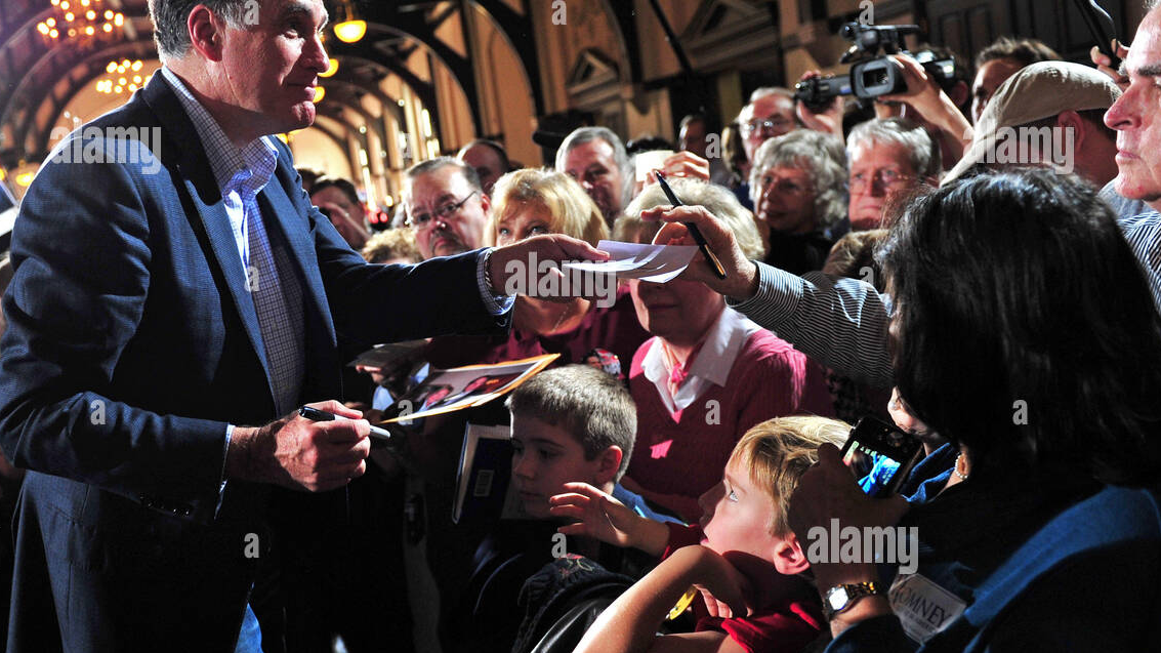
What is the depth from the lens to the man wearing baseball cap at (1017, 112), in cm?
217.0
